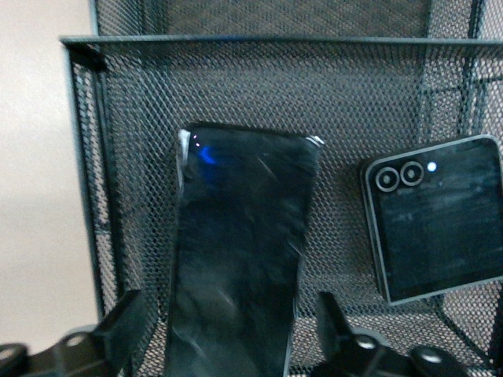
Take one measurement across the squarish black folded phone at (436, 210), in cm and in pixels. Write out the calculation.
Real span ≈ 8.3 cm
Opposite edges: (426, 145), (450, 290)
Apparent span = √((450 − 426)² + (290 − 145)²) = 147 px
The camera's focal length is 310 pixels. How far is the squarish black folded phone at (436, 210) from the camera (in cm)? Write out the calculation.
Depth = focal length × real span / apparent span = 310 × 8.3 / 147 = 17.5 cm
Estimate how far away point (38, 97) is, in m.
0.273
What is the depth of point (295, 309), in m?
0.159
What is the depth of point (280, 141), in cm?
14.5
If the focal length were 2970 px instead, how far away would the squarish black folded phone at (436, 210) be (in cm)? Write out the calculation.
Depth = focal length × real span / apparent span = 2970 × 8.3 / 147 = 167.7 cm
